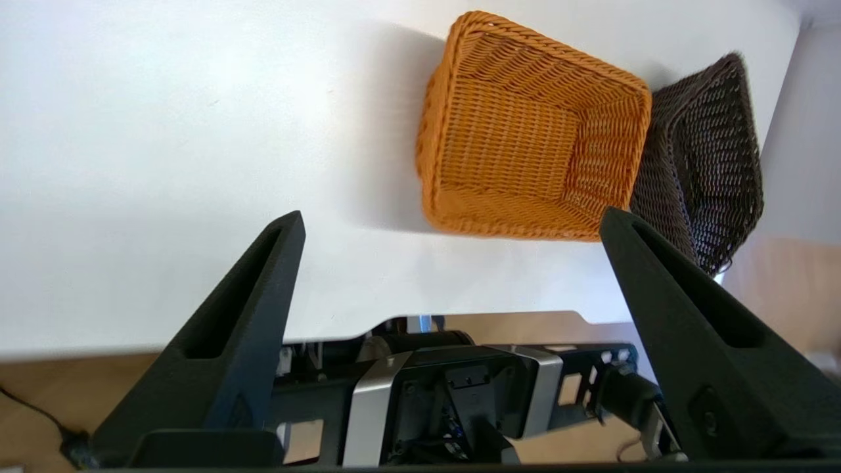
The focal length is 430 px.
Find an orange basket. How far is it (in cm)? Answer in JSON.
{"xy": [539, 113], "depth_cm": 52.6}
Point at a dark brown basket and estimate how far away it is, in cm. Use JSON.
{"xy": [719, 148], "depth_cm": 63.1}
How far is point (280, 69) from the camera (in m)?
0.38
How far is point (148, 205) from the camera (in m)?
0.35
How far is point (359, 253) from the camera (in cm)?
45.9
